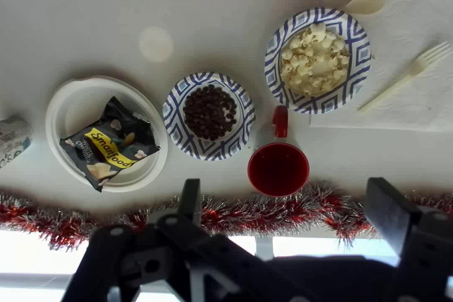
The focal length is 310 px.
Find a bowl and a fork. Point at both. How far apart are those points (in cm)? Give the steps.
Bowl: at (324, 103), depth ≈ 47.5 cm
Fork: at (437, 53), depth ≈ 45.1 cm
Offset across the image ≈ 17.4 cm
Depth offset = 47.5 - 45.1 = 2.4 cm
Distance = √(offset across the image² + depth offset²) = √(17.4² + 2.4²) = 17.6 cm
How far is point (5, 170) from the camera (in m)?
0.64
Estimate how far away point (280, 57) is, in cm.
47.2
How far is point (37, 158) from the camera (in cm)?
61.3
